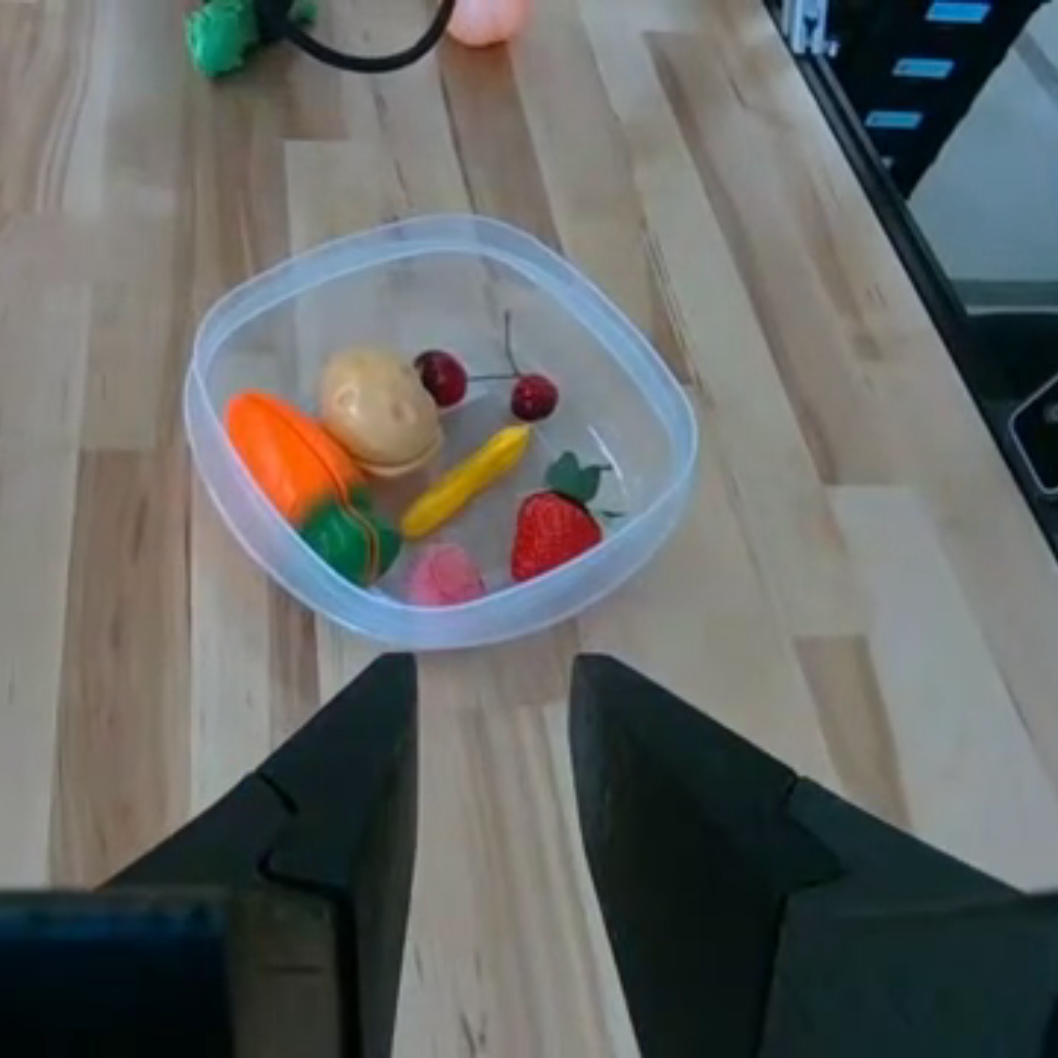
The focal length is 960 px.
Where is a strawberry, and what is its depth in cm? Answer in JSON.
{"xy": [556, 527], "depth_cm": 35.2}
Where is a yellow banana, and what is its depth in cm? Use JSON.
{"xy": [498, 454], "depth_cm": 38.0}
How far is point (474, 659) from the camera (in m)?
0.351
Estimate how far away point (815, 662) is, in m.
0.369
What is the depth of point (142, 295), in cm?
42.4
